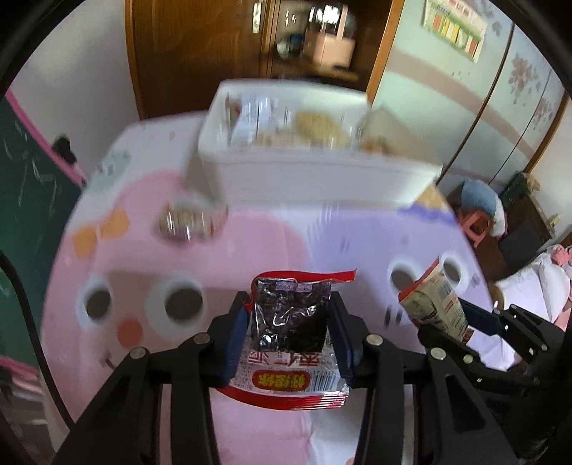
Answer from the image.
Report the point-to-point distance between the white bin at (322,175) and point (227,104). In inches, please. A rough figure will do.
10
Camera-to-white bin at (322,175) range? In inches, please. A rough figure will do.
9
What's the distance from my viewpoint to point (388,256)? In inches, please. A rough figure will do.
10
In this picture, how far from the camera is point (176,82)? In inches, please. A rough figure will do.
40
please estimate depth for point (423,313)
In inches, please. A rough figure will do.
5
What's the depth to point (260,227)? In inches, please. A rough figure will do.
10
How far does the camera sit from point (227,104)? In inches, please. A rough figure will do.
13
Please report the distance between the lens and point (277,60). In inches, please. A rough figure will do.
40
